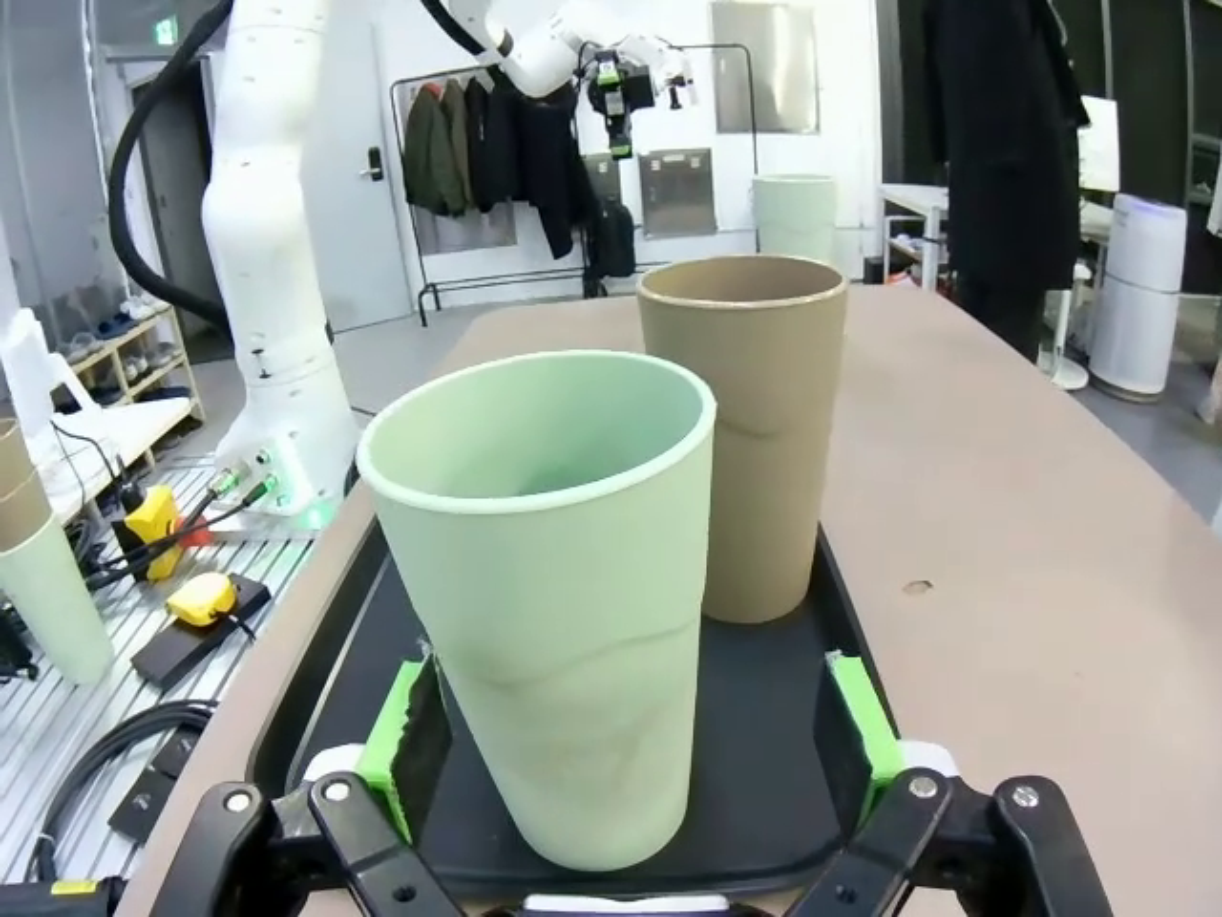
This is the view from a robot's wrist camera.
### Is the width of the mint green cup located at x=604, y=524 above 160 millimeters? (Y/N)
N

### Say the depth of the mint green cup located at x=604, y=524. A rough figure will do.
Close to 13 centimeters.

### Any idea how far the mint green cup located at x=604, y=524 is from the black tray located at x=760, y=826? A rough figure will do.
Around 16 centimeters.

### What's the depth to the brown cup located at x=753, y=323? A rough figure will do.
Around 24 centimeters.

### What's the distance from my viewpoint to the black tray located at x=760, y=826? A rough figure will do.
Maybe 23 centimeters.

